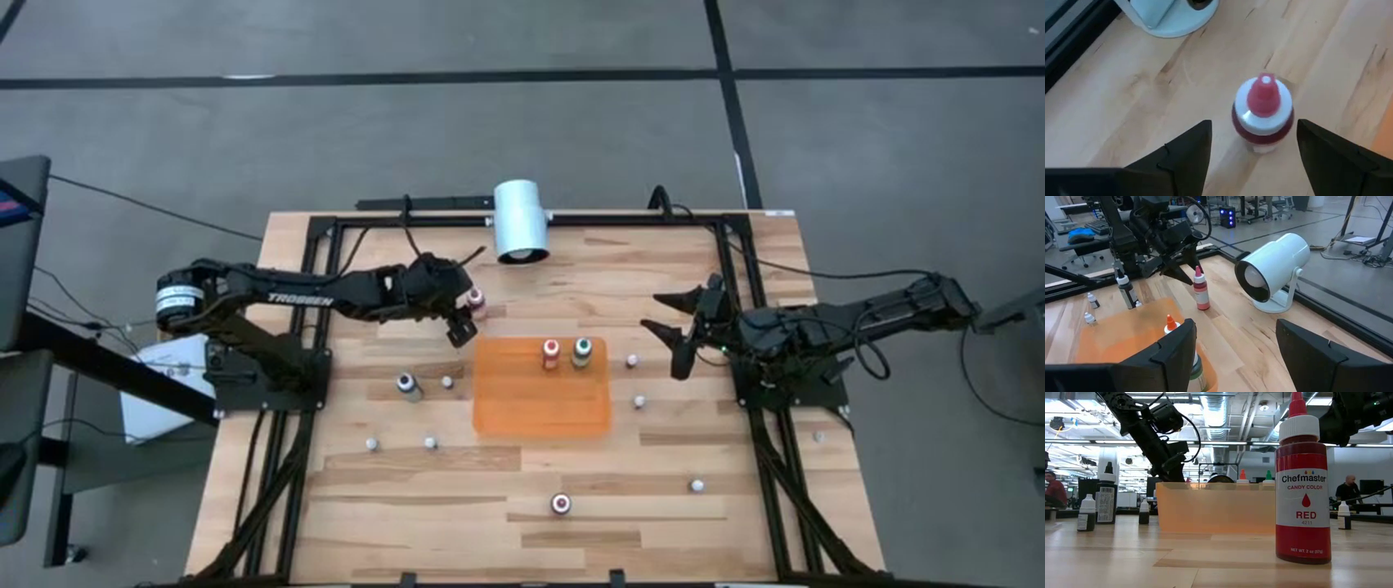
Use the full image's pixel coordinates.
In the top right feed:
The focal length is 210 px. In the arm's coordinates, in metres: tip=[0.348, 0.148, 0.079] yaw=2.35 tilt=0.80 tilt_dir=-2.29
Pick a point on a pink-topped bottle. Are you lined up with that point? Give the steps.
Pink-topped bottle: pixel (1263, 112)
Going straight down, the gripper lands at: (1256, 130)
Offset right in the image ≈ 0.004 m
Offset up in the image ≈ 0.005 m
Image right, in the arm's axes = (cos(yaw), sin(yaw)) = (cos(2.35), sin(2.35)) = (-0.703, 0.711)
Image up, in the arm's axes = (-sin(yaw), cos(yaw)) = (-0.711, -0.703)
Move = offset right × image right + offset up × image up = 0.004 × (-0.703, 0.711) + 0.005 × (-0.711, -0.703) = (-0.006, -0.001) m
Goal = tip + move = (0.348, 0.148) + (-0.006, -0.001) = (0.342, 0.147) m
Length of the move = √((-0.006)² + (-0.001)²) = 0.006 m
Lined up (within 0.02 m)? 0.006 < 0.02, so yes
